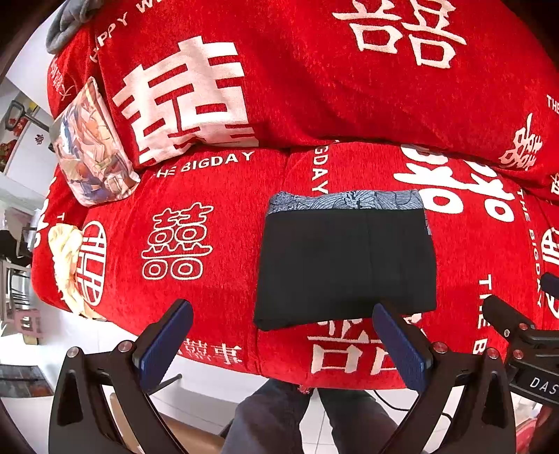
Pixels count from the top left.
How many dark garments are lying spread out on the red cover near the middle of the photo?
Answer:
There is one dark garment lying there.
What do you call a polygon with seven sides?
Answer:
A heptagon
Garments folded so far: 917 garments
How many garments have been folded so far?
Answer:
917 garments
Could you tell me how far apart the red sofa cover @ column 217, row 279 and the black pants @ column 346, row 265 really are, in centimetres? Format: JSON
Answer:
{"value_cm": 25}
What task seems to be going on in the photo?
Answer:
A dark garment is being laid out or folded on a red cover.
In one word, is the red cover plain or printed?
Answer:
Printed
